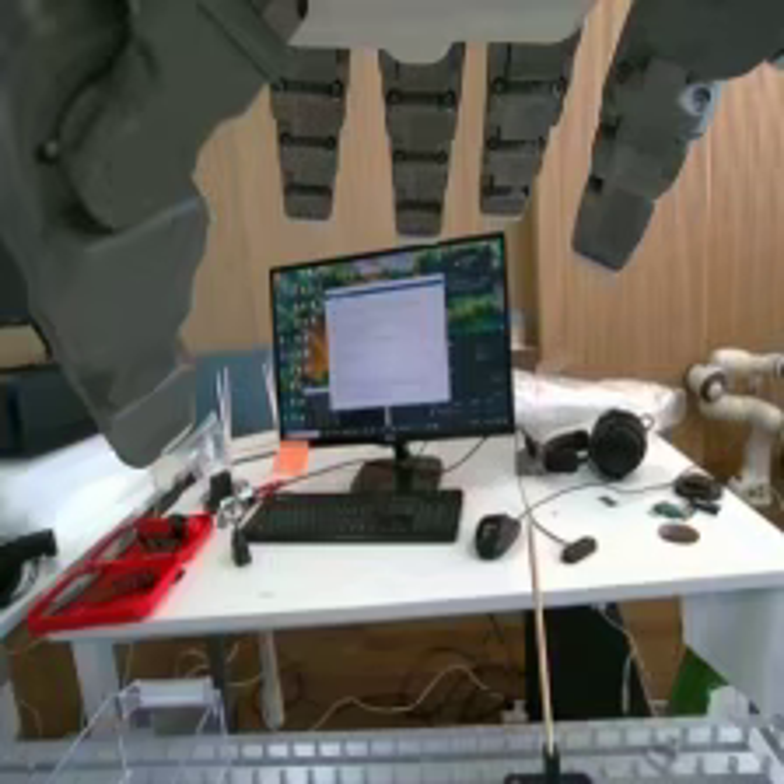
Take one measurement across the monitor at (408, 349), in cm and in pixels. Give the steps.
Real span ≈ 52.3 cm
Edge pixels: (278, 360), (505, 341)
Apparent span = √((505 − 278)² + (360 − 341)²) = 228 px
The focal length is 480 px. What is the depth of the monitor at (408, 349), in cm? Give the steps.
Distance from the camera = focal length × real span / apparent span = 480 × 52.3 / 228 = 110.1 cm
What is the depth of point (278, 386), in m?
1.143
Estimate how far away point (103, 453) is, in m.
1.225
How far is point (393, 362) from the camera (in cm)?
107.1
